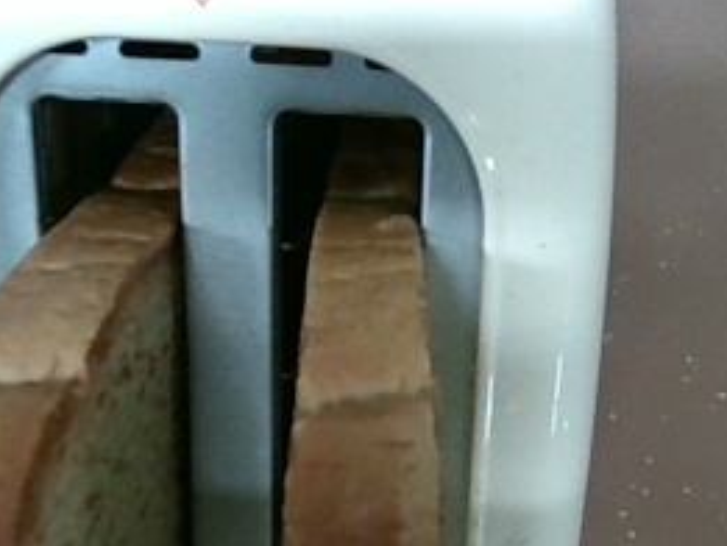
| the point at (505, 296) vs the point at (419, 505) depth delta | 4.9 cm |
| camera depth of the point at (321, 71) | 17.7 cm |
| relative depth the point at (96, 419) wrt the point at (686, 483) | -20.4 cm |
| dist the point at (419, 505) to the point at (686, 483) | 25.7 cm |
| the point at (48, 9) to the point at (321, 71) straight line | 4.4 cm |
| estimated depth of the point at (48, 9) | 17.6 cm |
